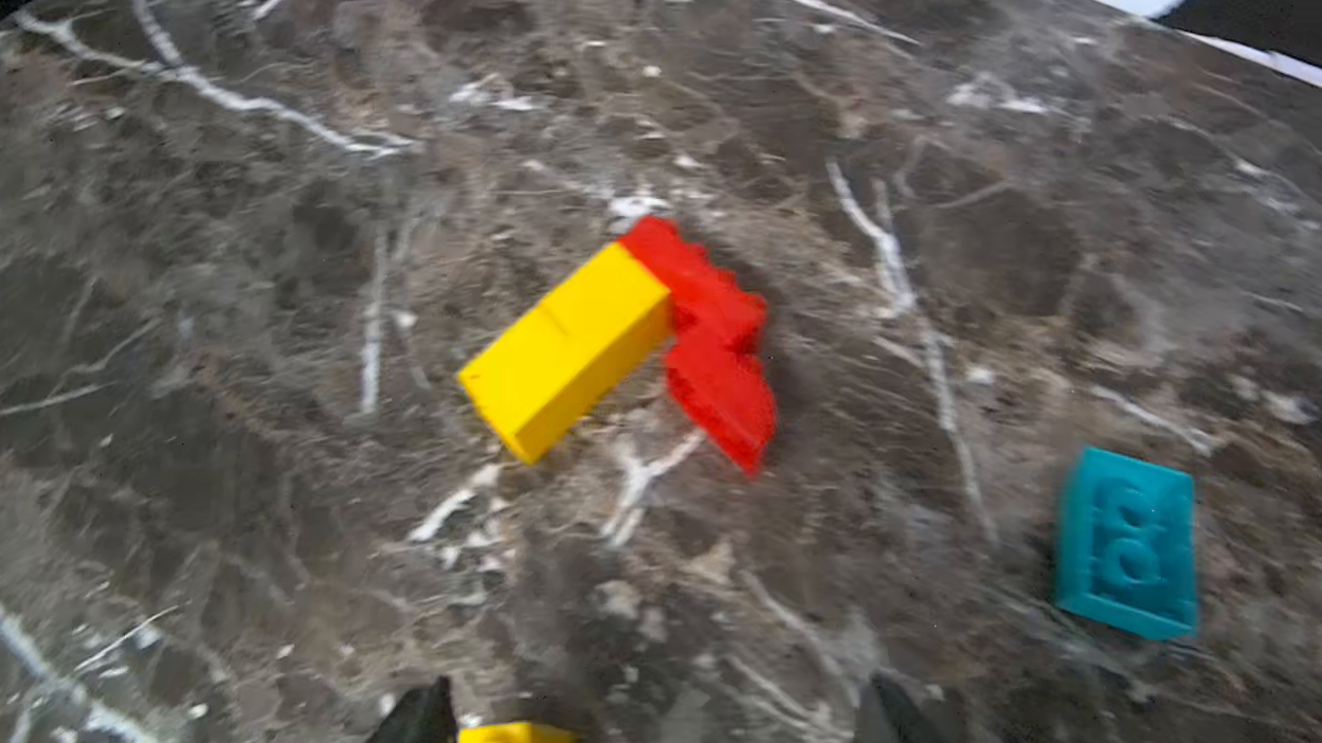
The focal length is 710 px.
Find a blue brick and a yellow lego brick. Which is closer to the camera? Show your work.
Blue brick: pixel (1126, 506), depth: about 23.4 cm
Yellow lego brick: pixel (590, 333), depth: about 26.4 cm
Compare the depths: 23.4 < 26.4
Closer to the camera: blue brick
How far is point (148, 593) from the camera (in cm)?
26.0
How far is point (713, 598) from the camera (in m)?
0.248
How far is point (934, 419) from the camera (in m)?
0.274
